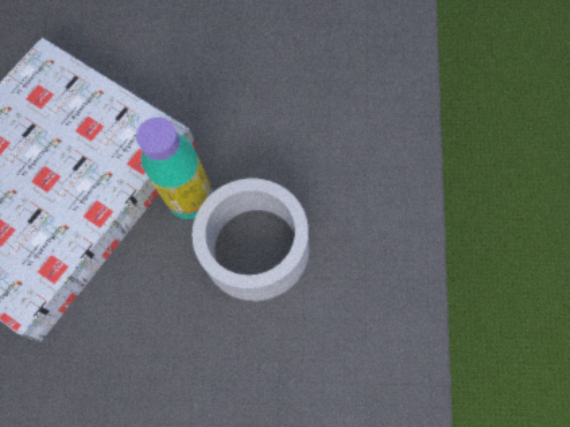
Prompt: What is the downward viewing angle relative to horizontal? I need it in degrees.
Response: 69

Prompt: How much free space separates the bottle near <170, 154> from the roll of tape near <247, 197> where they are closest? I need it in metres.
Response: 0.01

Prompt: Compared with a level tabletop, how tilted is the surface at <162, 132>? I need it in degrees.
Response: 0

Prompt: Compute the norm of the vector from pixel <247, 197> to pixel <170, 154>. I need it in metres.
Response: 0.10

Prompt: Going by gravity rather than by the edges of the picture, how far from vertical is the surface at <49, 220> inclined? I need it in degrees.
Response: 90

